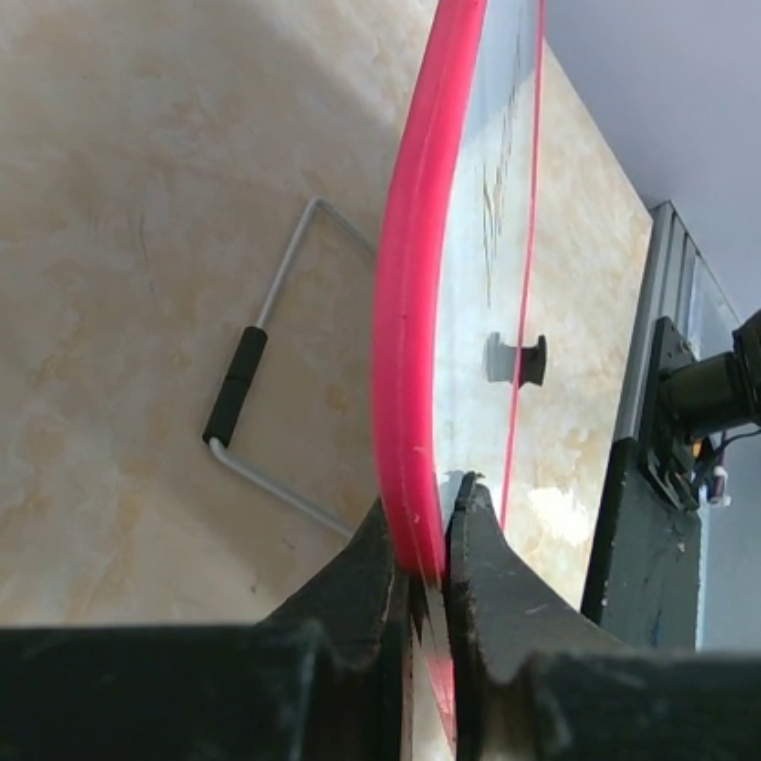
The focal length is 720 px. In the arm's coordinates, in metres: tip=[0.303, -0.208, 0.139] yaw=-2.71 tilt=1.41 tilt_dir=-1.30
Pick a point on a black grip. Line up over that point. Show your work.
Black grip: at (245, 364)
Where the gripper would land: (156, 596)
Error right in the image ≈ 0.015 m
Error up in the image ≈ 0.091 m
Image right, in the arm's axes = (cos(yaw), sin(yaw)) = (cos(-2.71), sin(-2.71)) = (-0.908, -0.418)
Image up, in the arm's axes = (-sin(yaw), cos(yaw)) = (0.418, -0.908)
Move = error right × image right + error up × image up = 0.015 × (-0.908, -0.418) + 0.091 × (0.418, -0.908) = (0.024, -0.089) m
Target = tip + move = (0.303, -0.208) + (0.024, -0.089) = (0.327, -0.297) m
Distance to move = √(0.024² + (-0.089)²) = 0.092 m
Already lined up (within 0.02 m)? 0.092 ≥ 0.02, so no
